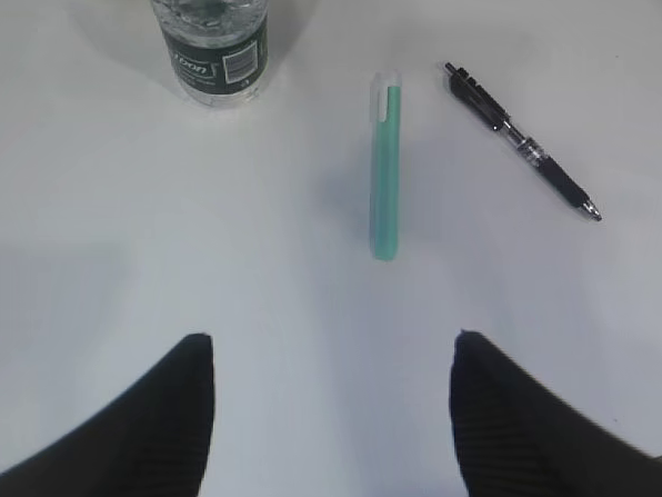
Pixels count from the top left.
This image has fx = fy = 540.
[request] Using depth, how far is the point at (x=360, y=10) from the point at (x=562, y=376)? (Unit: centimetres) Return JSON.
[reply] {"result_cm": 28.0}
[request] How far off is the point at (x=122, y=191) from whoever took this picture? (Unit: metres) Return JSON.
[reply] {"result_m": 0.341}
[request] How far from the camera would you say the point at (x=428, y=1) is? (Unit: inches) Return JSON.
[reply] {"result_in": 15.3}
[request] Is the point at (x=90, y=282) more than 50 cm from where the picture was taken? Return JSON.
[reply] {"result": false}
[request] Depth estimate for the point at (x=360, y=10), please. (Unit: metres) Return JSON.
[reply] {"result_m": 0.382}
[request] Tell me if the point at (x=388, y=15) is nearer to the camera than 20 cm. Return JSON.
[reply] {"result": false}
